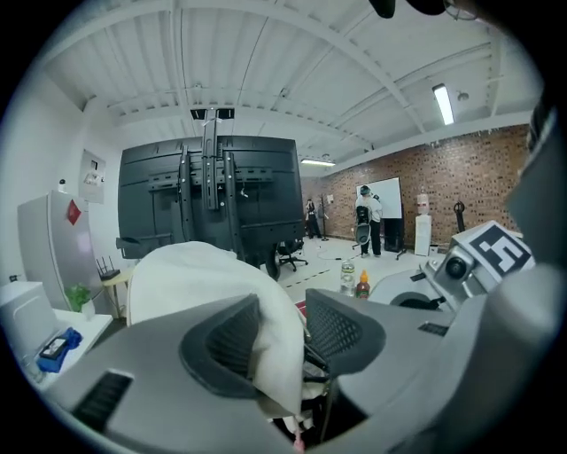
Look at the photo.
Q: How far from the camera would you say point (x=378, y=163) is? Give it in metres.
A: 3.28 metres
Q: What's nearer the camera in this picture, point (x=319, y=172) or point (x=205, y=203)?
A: Point (x=205, y=203)
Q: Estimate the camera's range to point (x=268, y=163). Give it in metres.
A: 0.81 metres
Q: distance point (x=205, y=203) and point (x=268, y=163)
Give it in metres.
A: 0.46 metres
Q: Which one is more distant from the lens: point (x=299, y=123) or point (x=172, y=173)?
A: Point (x=299, y=123)
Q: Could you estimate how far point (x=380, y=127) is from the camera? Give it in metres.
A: 2.40 metres
